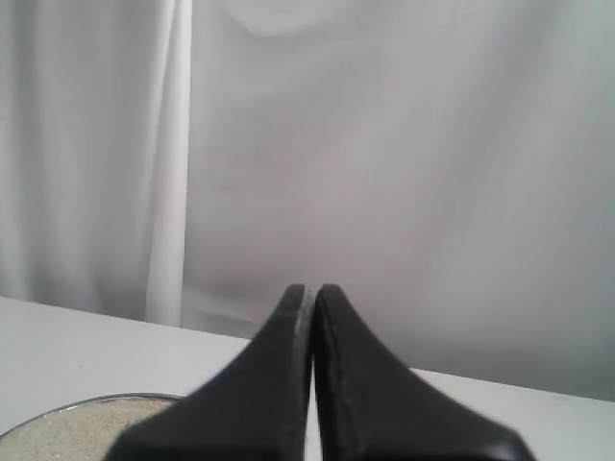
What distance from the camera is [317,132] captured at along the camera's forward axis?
845 millimetres

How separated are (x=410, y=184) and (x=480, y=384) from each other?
32.7 centimetres

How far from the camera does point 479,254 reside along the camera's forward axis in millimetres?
783

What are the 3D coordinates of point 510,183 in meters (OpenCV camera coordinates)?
(0.324, -0.045, 0.757)

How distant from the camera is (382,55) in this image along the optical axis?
795 mm

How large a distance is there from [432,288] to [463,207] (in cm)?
14.8

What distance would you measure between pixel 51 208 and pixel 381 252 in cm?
66.5

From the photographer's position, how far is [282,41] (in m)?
0.838

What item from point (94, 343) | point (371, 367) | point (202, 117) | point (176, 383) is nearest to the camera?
point (371, 367)

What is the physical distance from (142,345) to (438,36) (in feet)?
2.226

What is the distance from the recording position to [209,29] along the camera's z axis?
2.806 ft

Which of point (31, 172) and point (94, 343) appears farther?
point (31, 172)

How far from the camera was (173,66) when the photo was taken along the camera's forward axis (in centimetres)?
83.9

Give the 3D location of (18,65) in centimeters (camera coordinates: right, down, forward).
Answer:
(-55.4, -28.2, 92.0)

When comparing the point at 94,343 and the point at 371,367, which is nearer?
the point at 371,367

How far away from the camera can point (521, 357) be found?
0.782 m

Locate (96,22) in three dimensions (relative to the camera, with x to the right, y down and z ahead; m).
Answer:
(-0.378, -0.342, 0.862)

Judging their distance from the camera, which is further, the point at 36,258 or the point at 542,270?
the point at 36,258

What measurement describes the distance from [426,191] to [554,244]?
0.696 ft

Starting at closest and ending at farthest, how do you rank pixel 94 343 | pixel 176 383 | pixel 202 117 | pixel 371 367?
1. pixel 371 367
2. pixel 176 383
3. pixel 94 343
4. pixel 202 117

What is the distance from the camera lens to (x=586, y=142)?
72.0 cm

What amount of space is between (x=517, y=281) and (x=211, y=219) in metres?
0.557

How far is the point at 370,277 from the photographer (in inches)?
33.59
